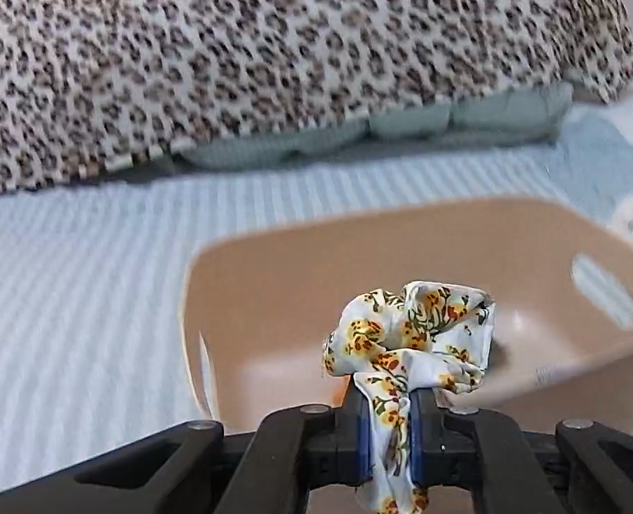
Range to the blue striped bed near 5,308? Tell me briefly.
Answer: In camera coordinates, the blue striped bed near 5,308 has a depth of 46.5 cm.
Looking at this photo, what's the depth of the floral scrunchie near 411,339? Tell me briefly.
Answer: The floral scrunchie near 411,339 has a depth from the camera of 14.7 cm.
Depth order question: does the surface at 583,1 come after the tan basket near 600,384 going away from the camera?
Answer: yes
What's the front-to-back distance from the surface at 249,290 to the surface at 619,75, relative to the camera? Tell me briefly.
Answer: The surface at 619,75 sits deeper in the scene than the surface at 249,290, by 40.2 cm.
